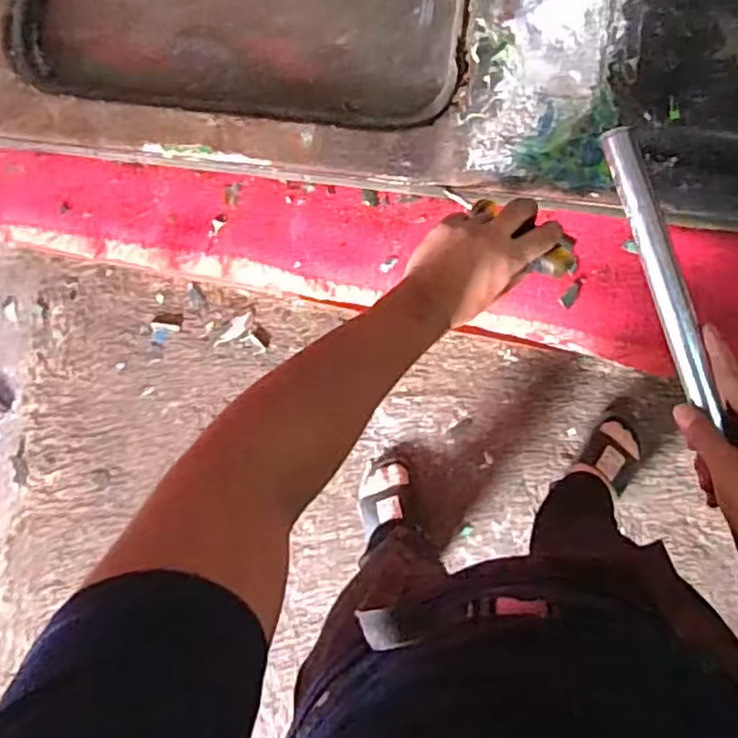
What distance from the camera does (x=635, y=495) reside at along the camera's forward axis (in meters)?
1.317

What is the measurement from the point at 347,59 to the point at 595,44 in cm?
24.4

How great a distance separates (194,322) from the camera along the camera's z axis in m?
1.416

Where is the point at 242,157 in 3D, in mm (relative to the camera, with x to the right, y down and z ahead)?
(-120, -209, 655)

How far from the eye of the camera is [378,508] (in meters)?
1.325

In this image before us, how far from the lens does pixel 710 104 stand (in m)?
0.577

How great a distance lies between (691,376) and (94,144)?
585mm

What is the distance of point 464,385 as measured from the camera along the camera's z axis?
1352 millimetres

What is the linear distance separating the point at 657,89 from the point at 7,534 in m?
1.424

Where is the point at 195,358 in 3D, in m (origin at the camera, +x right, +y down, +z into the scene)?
(-0.337, -0.035, 1.430)

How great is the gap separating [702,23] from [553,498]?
0.828 meters

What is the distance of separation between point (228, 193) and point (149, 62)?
14.7cm

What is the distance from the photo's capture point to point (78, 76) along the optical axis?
670 mm

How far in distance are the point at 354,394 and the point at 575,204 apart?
11.76 inches

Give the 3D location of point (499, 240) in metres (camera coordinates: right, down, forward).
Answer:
(0.105, -0.103, 0.519)

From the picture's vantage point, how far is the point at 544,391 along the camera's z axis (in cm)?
132.5

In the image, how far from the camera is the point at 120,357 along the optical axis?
4.810ft

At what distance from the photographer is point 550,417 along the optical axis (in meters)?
1.329
